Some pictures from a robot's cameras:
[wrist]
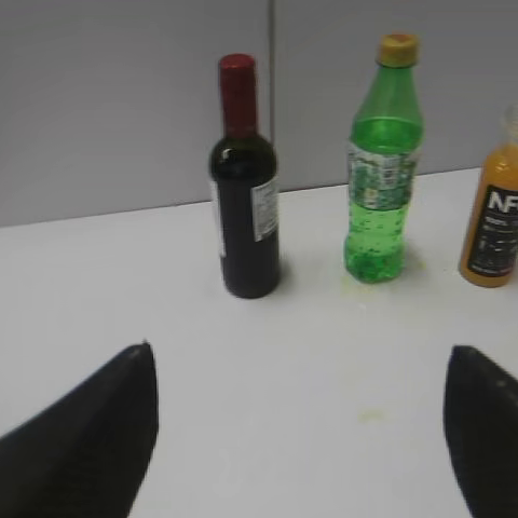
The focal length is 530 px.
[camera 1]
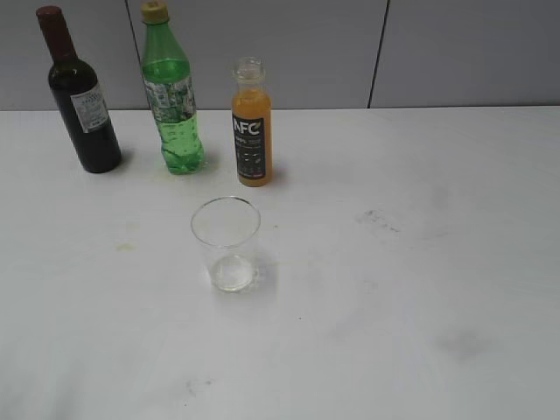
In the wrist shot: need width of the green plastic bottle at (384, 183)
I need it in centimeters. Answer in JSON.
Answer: {"result_cm": 6.1}
